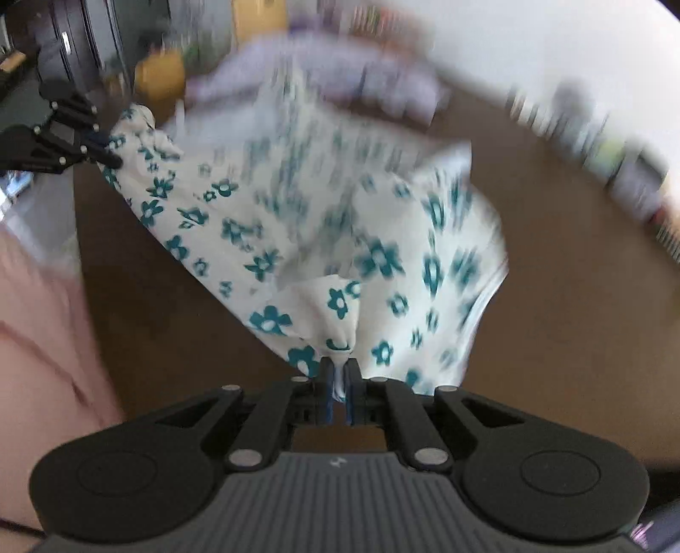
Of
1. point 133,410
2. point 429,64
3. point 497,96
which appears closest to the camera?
point 133,410

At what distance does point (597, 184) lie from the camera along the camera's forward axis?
0.398 m

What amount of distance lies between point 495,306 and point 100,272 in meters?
0.400

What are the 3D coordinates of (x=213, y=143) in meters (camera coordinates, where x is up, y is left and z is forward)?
(0.194, 0.166, 0.364)

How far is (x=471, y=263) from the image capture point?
0.271m

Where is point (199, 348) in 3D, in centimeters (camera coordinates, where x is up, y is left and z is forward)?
(-4.6, 11.3, 23.6)

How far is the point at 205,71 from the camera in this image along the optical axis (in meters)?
0.589

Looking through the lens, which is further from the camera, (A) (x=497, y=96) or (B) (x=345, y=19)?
(A) (x=497, y=96)

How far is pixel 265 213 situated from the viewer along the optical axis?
292 millimetres

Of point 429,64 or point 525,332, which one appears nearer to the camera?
point 525,332

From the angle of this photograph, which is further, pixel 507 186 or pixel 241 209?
pixel 507 186

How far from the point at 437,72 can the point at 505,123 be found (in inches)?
10.16

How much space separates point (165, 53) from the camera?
50.0cm

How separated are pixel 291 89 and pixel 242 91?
0.455 ft

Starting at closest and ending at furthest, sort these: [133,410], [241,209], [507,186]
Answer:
[133,410]
[241,209]
[507,186]

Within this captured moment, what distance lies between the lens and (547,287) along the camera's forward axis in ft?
0.906

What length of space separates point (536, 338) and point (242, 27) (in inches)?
34.15

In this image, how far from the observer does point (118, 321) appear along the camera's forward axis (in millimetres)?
244

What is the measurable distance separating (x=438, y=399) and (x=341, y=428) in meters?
0.142

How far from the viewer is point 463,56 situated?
55.3 centimetres

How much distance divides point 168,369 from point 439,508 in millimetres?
241

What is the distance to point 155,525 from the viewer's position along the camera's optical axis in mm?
34

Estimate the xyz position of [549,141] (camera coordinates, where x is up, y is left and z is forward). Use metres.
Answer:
(0.284, -0.396, 0.459)
